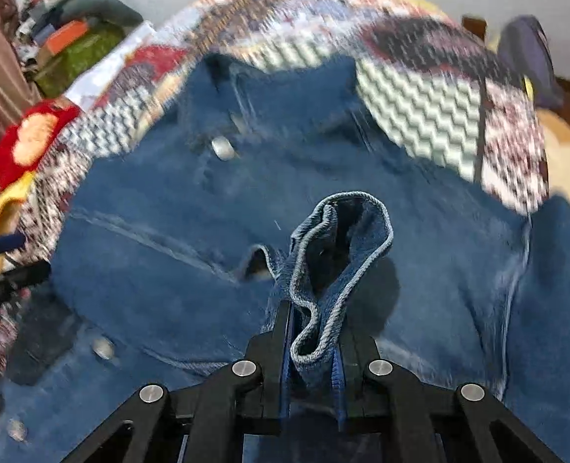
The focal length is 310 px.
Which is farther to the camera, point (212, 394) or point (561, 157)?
point (561, 157)

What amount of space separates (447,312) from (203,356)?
0.153m

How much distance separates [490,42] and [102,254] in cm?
165.8

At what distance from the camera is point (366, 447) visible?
0.120 metres

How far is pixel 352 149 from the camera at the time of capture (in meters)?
0.243

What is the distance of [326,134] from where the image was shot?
249 millimetres

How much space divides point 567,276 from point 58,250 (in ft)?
1.588

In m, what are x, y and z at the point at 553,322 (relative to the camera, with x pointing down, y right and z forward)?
(0.047, 0.134, 0.103)

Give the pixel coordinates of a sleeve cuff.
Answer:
[338,272]

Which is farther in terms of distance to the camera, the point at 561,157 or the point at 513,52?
the point at 513,52

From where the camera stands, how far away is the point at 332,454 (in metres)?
0.120

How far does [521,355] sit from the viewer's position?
111mm

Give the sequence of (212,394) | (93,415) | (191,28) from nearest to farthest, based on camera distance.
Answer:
(212,394) → (93,415) → (191,28)

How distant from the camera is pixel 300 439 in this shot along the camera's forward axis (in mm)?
129

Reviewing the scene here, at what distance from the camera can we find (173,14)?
49.61 inches

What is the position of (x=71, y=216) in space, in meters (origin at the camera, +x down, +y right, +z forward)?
(-0.019, -0.283, 0.329)

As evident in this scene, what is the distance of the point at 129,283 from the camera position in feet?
0.743

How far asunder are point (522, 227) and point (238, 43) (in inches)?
17.13
